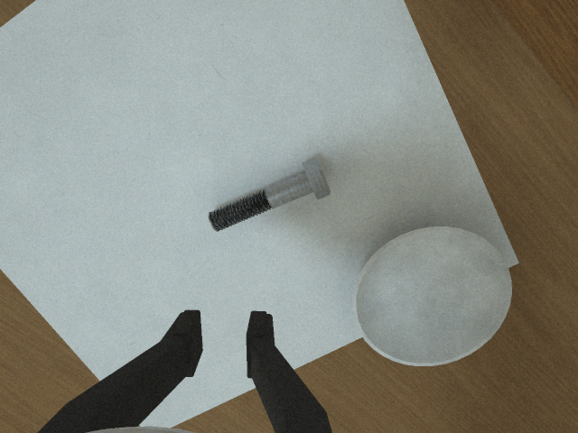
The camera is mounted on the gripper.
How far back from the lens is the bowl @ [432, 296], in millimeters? ~290 mm.
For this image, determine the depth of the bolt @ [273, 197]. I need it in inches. ~9.9 in.
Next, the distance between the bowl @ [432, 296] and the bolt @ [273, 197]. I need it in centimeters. ~15.1 cm.
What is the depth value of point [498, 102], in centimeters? ~25.0 cm.
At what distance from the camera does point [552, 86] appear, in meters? ~0.247 m.
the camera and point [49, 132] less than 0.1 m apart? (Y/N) N.
